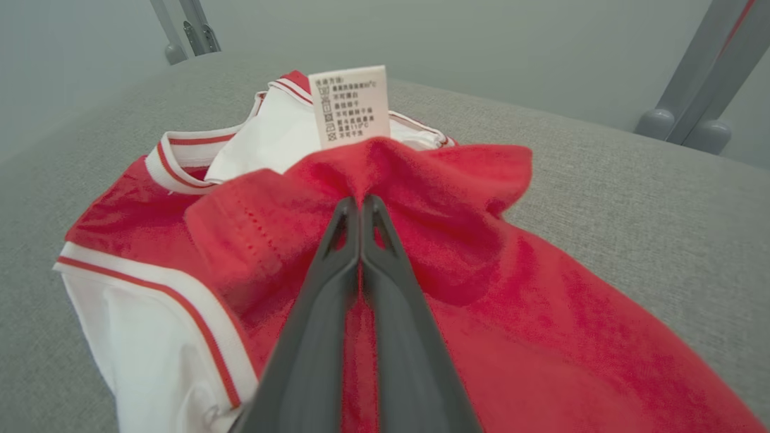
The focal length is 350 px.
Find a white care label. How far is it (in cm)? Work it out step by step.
Pixel: (349, 104)
Endpoints: (314, 112), (387, 100)
Size in pixels = √((387 - 314)² + (112 - 100)²) = 74 px
Physical size ≈ 2.6 cm
Distance = focal length × physical size / size in pixels = 350 × 2.6 / 74 = 12.3 cm
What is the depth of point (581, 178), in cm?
22.5
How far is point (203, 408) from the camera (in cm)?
13.2
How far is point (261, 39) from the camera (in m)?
0.821
